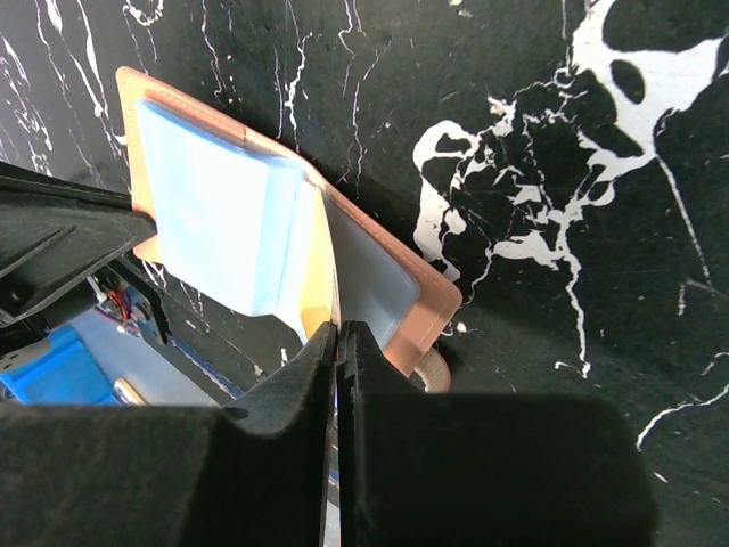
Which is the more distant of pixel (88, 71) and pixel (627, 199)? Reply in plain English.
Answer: The farther one is pixel (88, 71).
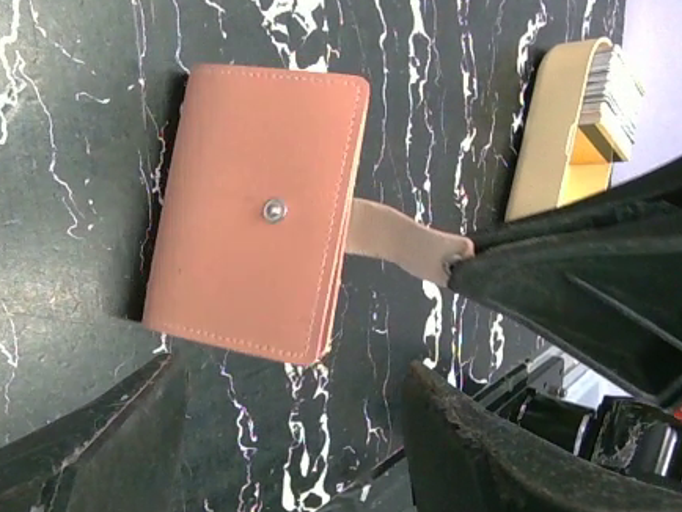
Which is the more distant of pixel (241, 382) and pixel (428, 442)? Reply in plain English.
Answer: The farther one is pixel (241, 382).
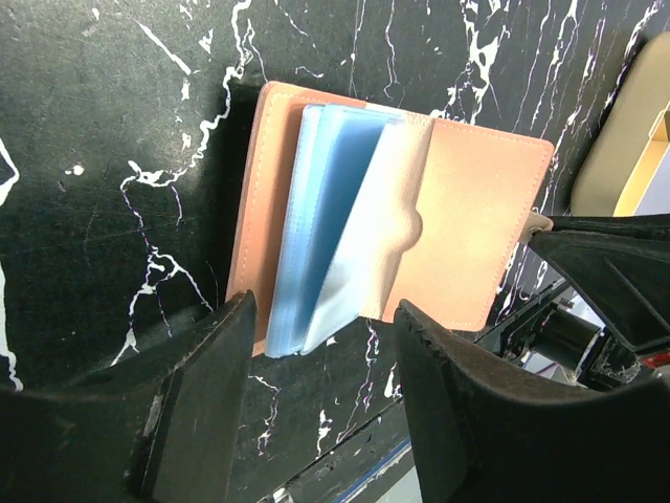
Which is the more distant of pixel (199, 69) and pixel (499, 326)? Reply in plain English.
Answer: The farther one is pixel (499, 326).
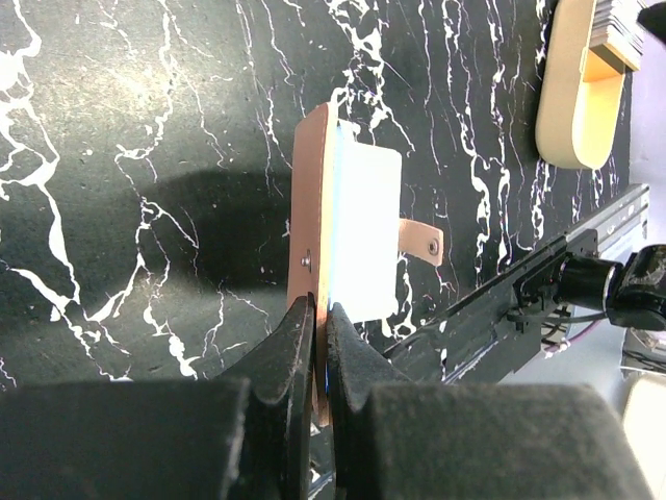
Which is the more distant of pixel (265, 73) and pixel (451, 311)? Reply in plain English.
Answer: The farther one is pixel (451, 311).
